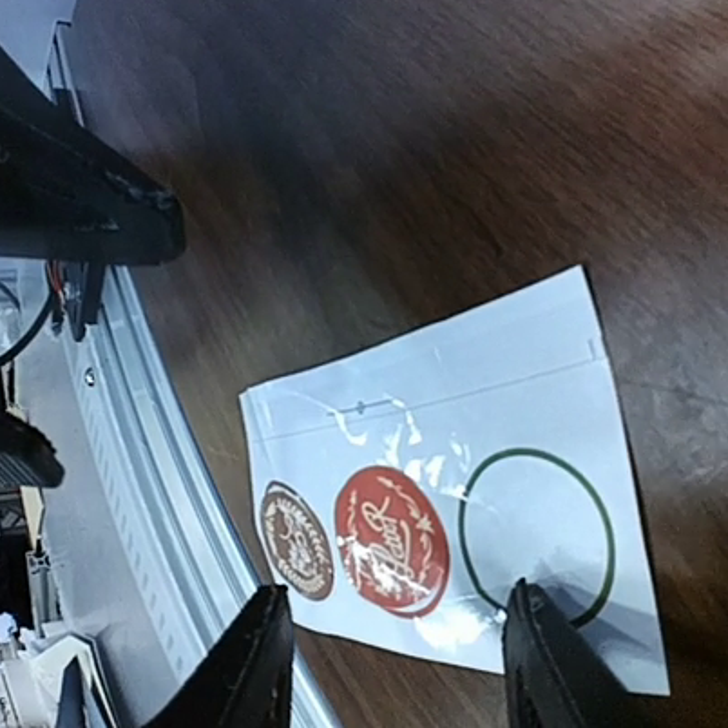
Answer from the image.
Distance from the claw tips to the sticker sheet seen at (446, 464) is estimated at 1.1 inches.
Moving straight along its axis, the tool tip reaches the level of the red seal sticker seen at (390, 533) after 1.0 inches.
